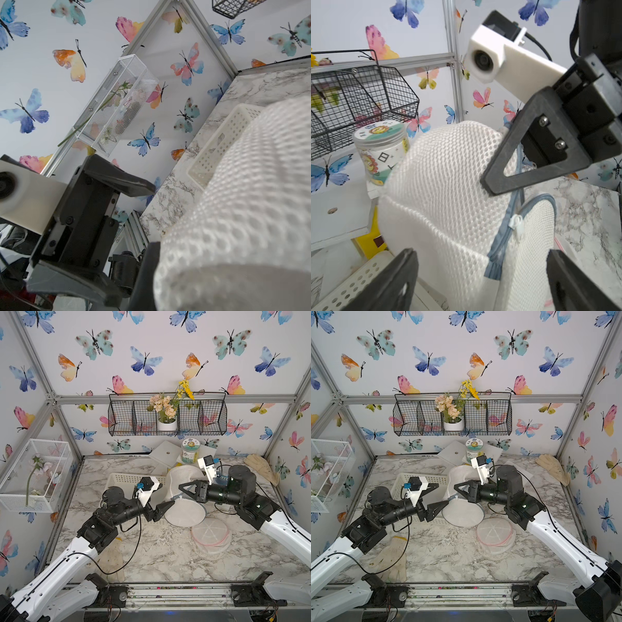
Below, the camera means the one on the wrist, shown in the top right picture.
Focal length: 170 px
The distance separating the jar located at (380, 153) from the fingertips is 258 mm.
